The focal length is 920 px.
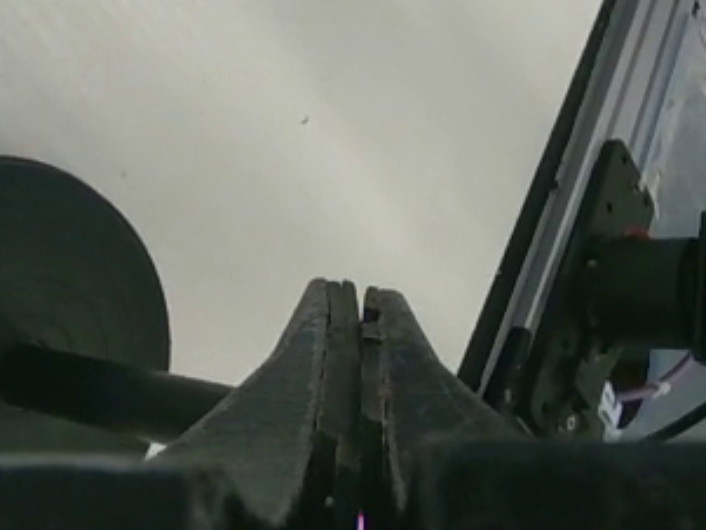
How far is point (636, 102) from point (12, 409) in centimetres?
48.3

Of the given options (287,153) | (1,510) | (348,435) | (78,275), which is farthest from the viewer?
(287,153)

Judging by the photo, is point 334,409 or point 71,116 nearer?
point 334,409

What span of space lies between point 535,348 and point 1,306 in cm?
30.9

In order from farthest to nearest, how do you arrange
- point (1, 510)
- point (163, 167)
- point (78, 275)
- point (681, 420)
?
point (681, 420) → point (163, 167) → point (78, 275) → point (1, 510)

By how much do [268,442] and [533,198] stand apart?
447mm

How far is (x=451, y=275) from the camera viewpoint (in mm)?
439

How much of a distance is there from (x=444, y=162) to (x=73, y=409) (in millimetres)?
248

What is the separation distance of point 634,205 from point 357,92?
0.869ft

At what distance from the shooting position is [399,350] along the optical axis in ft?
0.360

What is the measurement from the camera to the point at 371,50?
39.4cm

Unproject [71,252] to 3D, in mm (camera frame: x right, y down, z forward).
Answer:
(-80, -4, 266)

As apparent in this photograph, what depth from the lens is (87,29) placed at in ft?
0.936

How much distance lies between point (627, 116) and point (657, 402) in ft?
0.631

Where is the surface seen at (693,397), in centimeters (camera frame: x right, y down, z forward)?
(24.5, 9.5, 66.7)

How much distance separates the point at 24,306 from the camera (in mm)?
255

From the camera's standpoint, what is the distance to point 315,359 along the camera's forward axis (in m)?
0.106

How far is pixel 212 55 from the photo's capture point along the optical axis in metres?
0.325

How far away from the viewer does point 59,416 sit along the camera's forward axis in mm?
240

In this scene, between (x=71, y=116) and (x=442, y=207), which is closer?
(x=71, y=116)

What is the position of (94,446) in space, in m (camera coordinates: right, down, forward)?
(-0.075, 0.052, 0.275)

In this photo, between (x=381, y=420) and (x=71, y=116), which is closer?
(x=381, y=420)

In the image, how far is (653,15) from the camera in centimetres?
64.4
